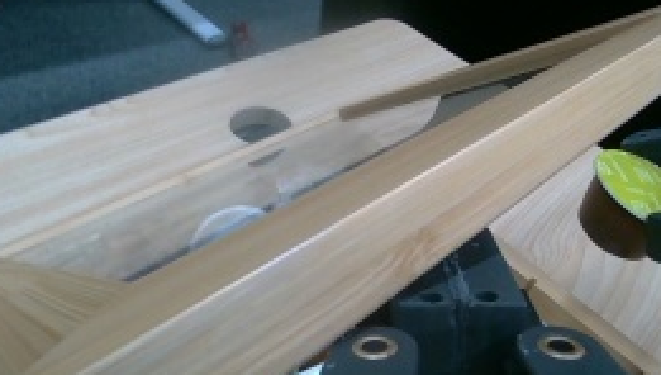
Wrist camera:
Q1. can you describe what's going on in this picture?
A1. it's a close-up of several pale wooden pieces, with a long beam running diagonally across the view and a flat board with a round hole behind it. a small brown pod with a bright green top sits on the right, and dark gripper parts with brass-coloured rings show at the bottom. there's a clear panel between the wooden pieces too.

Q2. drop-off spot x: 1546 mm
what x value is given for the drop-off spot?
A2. 1546 mm

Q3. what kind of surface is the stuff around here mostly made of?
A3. light wood with visible grain

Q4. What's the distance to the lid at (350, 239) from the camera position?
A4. ~79 millimetres

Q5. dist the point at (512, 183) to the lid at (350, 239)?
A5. ~38 millimetres

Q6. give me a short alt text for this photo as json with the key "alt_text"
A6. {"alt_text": "close-up of light wooden pieces and a clear panel, with a green-topped brown pod on the right"}

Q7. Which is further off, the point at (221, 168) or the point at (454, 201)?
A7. The point at (221, 168)

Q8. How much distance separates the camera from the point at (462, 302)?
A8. ~79 millimetres

